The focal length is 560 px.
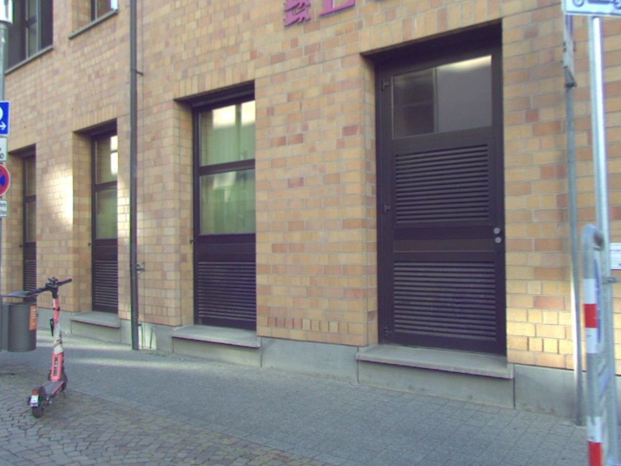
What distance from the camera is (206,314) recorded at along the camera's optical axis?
7.79 m

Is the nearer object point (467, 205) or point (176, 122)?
point (467, 205)

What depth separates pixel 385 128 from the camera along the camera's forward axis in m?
6.26

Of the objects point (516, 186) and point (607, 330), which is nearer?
point (607, 330)

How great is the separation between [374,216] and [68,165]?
620 centimetres

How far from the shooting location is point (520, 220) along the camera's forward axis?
16.8 feet

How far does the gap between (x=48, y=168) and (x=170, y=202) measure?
12.8ft

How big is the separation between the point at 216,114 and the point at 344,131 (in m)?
2.68

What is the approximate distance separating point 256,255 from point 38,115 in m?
6.08

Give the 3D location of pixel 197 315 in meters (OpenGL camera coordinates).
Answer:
(-1.62, -1.15, -7.93)

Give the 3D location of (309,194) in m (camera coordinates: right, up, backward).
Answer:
(-0.02, 0.43, -6.41)

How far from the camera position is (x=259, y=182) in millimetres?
7545

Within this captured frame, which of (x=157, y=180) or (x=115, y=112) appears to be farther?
(x=115, y=112)

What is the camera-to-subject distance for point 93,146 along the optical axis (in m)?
9.91

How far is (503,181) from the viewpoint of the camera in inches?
218

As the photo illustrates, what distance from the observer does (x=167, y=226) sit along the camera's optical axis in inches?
306

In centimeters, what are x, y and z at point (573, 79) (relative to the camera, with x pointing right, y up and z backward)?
(216, 123, -469)

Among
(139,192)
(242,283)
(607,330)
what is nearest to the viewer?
(607,330)

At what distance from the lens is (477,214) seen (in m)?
5.68

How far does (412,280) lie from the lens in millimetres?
6115

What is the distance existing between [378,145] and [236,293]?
276cm

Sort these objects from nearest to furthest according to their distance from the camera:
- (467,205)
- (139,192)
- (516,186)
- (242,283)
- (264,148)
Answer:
(516,186)
(467,205)
(264,148)
(242,283)
(139,192)

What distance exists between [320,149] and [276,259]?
1399 millimetres
